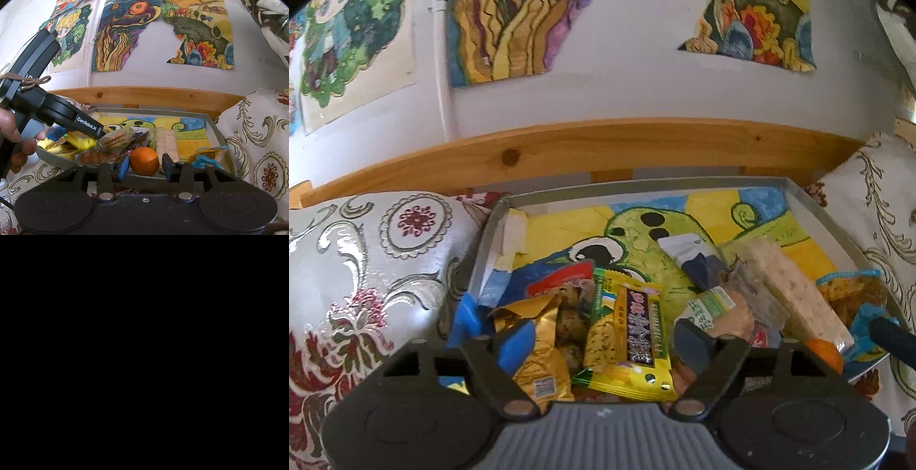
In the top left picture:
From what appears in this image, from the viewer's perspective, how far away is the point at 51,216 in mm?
34

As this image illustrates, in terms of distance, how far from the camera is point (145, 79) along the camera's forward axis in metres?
0.443

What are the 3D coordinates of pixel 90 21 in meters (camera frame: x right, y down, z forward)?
(-0.245, -0.457, 0.429)

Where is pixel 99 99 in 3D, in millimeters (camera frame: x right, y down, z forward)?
(-152, -82, 417)

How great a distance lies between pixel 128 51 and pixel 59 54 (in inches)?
14.71

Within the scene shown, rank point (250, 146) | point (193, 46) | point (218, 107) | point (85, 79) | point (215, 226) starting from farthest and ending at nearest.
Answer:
point (85, 79)
point (193, 46)
point (218, 107)
point (250, 146)
point (215, 226)

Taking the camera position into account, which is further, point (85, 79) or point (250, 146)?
point (85, 79)

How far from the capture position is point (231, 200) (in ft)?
0.152

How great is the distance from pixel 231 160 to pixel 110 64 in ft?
1.558

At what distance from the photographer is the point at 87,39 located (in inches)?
17.64

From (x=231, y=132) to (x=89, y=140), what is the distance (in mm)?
252

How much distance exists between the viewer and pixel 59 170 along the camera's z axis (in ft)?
0.677

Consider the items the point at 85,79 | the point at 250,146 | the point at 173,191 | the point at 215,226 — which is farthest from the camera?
the point at 85,79

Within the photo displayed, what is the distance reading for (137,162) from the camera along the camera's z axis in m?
0.132

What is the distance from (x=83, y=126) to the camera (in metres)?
0.138

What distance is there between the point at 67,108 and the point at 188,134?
264 millimetres

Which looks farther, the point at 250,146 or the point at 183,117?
the point at 183,117

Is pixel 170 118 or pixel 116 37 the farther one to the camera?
pixel 116 37

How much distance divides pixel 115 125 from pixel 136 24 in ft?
1.247

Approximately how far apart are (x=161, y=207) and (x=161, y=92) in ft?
1.140

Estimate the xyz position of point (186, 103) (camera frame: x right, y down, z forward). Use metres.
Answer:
(0.111, -0.059, 0.362)

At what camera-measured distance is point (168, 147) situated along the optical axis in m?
0.207

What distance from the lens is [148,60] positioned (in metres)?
0.426
